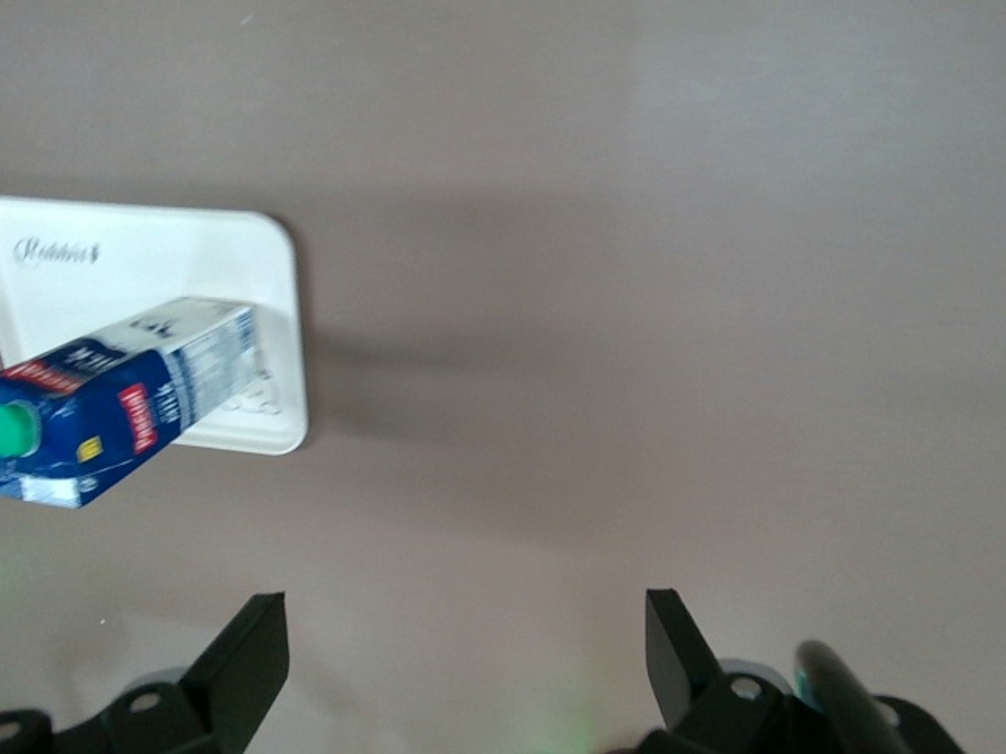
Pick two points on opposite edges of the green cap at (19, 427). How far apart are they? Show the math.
Actual span ≈ 3.0 cm
Edges: (19, 404), (19, 454)
Span in the image = 454 - 404 = 50 px
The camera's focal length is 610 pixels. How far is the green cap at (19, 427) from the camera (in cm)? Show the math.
Depth = focal length × actual span / span in the image = 610 × 3.0 / 50 = 36.6 cm
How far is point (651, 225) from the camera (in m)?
0.452
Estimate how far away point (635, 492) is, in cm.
53.3
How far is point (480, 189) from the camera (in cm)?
46.3
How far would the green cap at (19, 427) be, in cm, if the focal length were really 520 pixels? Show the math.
Depth = focal length × actual span / span in the image = 520 × 3.0 / 50 = 31.2 cm
